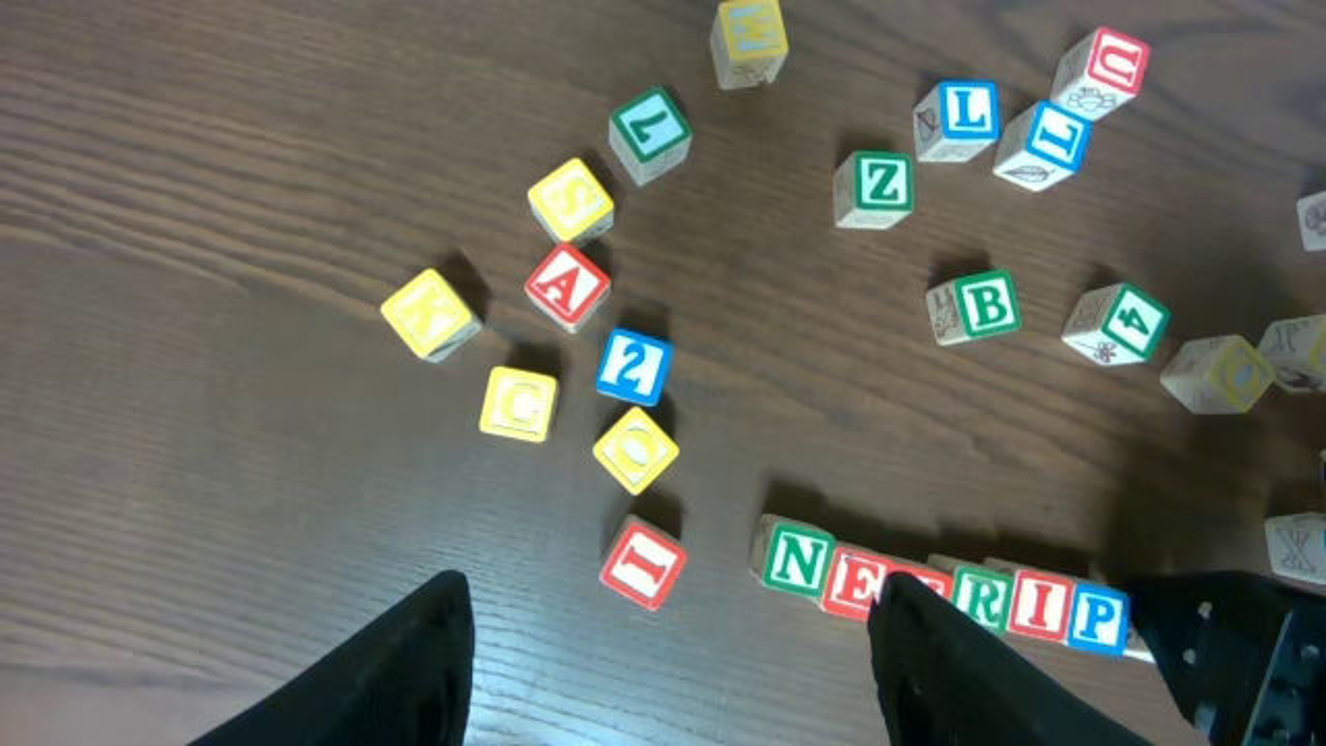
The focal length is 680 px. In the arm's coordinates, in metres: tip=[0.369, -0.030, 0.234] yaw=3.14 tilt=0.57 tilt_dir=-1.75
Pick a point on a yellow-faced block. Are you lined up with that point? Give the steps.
Yellow-faced block: pixel (637, 452)
Spot straight below the gripper: (608, 491)
Error right in the picture ≈ 0.011 m
Error up in the picture ≈ 0.019 m
Picture right, in the arm's axes = (cos(yaw), sin(yaw)) = (cos(3.14), sin(3.14)) = (-1.000, 0.002)
Picture up, in the arm's axes = (-sin(yaw), cos(yaw)) = (-0.002, -1.000)
Move = error right × picture right + error up × picture up = 0.011 × (-1.000, 0.002) + 0.019 × (-0.002, -1.000) = (-0.011, -0.019) m
Target = tip + move = (0.369, -0.030) + (-0.011, -0.019) = (0.358, -0.049) m
Length of the move = √((-0.011)² + (-0.019)²) = 0.022 m
Lined up (within 0.02 m)? 0.022 ≥ 0.02, so no
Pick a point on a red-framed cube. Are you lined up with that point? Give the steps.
Red-framed cube: pixel (568, 287)
Spot straight below the gripper: (608, 491)
Error right in the picture ≈ -0.021 m
Error up in the picture ≈ 0.094 m
Picture right, in the arm's axes = (cos(yaw), sin(yaw)) = (cos(3.14), sin(3.14)) = (-1.000, 0.002)
Picture up, in the arm's axes = (-sin(yaw), cos(yaw)) = (-0.002, -1.000)
Move = error right × picture right + error up × picture up = -0.021 × (-1.000, 0.002) + 0.094 × (-0.002, -1.000) = (0.021, -0.094) m
Target = tip + move = (0.369, -0.030) + (0.021, -0.094) = (0.390, -0.124) m
Length of the move = √(0.021² + (-0.094)²) = 0.096 m
Lined up (within 0.02 m)? 0.096 ≥ 0.02, so no
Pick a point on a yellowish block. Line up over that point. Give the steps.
Yellowish block: pixel (568, 197)
Spot straight below the gripper: (608, 491)
Error right in the picture ≈ -0.022 m
Error up in the picture ≈ 0.136 m
Picture right, in the arm's axes = (cos(yaw), sin(yaw)) = (cos(3.14), sin(3.14)) = (-1.000, 0.002)
Picture up, in the arm's axes = (-sin(yaw), cos(yaw)) = (-0.002, -1.000)
Move = error right × picture right + error up × picture up = -0.022 × (-1.000, 0.002) + 0.136 × (-0.002, -1.000) = (0.022, -0.136) m
Target = tip + move = (0.369, -0.030) + (0.022, -0.136) = (0.391, -0.166) m
Length of the move = √(0.022² + (-0.136)²) = 0.138 m
Lined up to begin with (within 0.02 m)? 0.138 ≥ 0.02, so no
